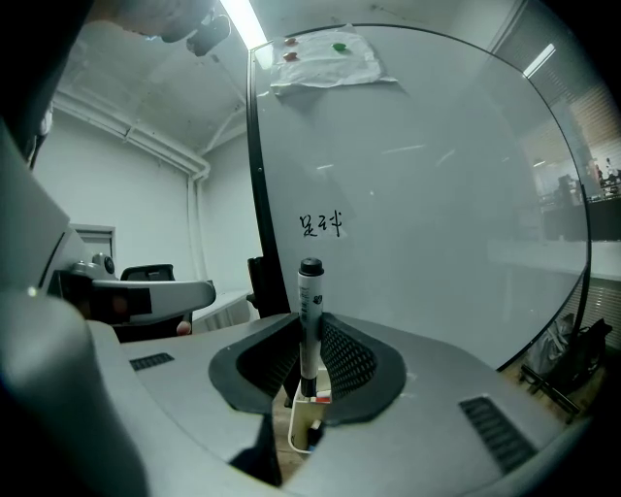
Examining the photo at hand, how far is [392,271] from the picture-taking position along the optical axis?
0.151 meters

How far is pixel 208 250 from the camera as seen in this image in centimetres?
216.7

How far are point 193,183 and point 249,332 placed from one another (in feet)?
10.012

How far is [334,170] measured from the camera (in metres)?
0.160

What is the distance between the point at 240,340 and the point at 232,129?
316.2 centimetres

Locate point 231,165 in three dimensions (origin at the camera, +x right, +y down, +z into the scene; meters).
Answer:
(-1.372, -1.386, 2.183)

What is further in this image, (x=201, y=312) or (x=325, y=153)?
(x=201, y=312)

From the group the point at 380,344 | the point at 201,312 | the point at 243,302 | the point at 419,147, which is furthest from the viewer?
the point at 243,302

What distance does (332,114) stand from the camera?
158 mm

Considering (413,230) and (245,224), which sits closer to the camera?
(413,230)

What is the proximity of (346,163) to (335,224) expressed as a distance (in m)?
0.075

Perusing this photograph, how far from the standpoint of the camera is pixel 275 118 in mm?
172

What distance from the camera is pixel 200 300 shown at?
0.339ft

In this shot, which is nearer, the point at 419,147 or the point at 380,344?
the point at 380,344

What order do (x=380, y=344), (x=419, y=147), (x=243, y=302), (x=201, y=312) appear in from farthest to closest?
(x=243, y=302)
(x=201, y=312)
(x=419, y=147)
(x=380, y=344)

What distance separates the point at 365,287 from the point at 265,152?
214 mm

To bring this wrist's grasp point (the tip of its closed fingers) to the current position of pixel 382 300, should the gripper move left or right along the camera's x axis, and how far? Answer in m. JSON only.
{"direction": "right", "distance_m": 0.090}

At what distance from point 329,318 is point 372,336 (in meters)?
0.033

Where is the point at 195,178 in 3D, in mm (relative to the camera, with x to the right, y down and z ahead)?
(-1996, -1167, 2029)

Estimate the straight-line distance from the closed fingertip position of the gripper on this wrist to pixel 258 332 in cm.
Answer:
3.9

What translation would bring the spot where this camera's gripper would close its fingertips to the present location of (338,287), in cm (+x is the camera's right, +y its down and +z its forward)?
(3.9, -0.4, 5.5)

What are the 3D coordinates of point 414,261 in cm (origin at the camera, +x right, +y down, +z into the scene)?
(11.9, 1.9, 14.6)

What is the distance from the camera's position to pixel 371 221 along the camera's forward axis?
0.154 m

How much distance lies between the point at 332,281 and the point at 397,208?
0.365 feet

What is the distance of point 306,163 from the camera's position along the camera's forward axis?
0.166 meters

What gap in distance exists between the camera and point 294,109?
0.547ft

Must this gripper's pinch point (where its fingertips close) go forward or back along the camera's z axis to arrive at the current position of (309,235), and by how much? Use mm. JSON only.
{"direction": "forward", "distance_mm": 60}
